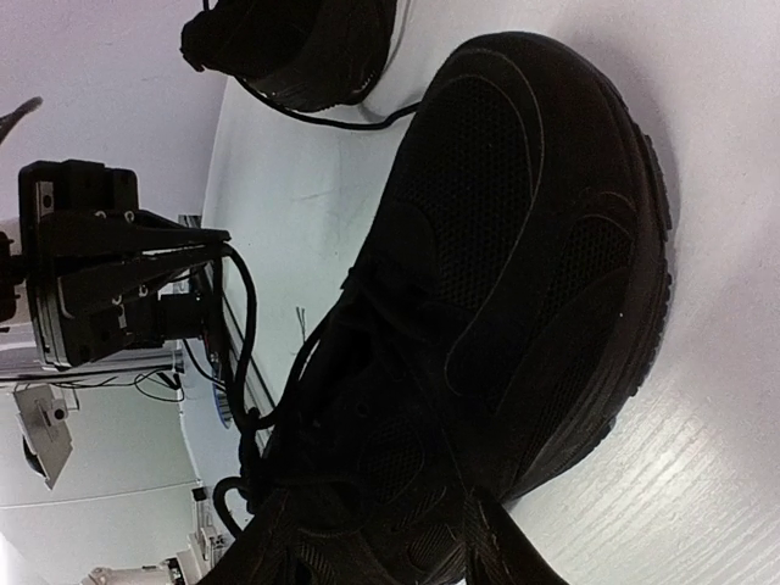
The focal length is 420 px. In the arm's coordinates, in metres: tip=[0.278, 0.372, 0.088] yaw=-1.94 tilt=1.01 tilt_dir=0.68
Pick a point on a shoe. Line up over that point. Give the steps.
Shoe: at (483, 347)
Spot straight below the gripper: (483, 464)
Offset right in the image: about 0.002 m
Offset up in the image: about 0.036 m
Image right, in the arm's axes = (cos(yaw), sin(yaw)) = (cos(-1.94), sin(-1.94)) = (-0.361, -0.933)
Image up, in the arm's axes = (-sin(yaw), cos(yaw)) = (0.933, -0.361)
Move = offset right * image right + offset up * image up = 0.002 * (-0.361, -0.933) + 0.036 * (0.933, -0.361) = (0.033, -0.015) m
Target = tip + move = (0.278, 0.372) + (0.033, -0.015) = (0.311, 0.357) m
Distance to move = sqrt(0.033^2 + (-0.015)^2) = 0.036 m
Already lined up (within 0.02 m)? 0.036 >= 0.02, so no
